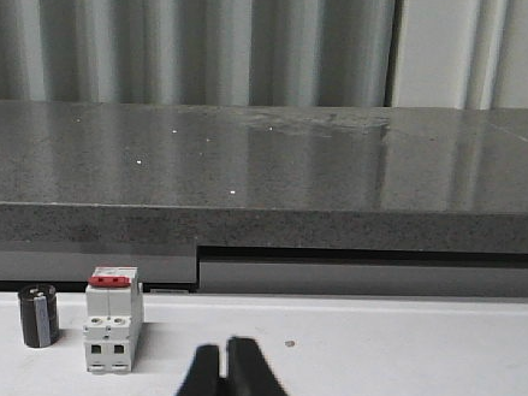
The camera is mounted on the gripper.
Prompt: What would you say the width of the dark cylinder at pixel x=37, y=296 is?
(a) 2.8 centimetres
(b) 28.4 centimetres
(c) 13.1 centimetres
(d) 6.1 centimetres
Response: (a) 2.8 centimetres

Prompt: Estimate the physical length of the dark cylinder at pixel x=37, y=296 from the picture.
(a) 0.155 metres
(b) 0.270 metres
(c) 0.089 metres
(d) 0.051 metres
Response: (d) 0.051 metres

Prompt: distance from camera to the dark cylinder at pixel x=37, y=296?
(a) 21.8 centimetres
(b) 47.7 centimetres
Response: (b) 47.7 centimetres

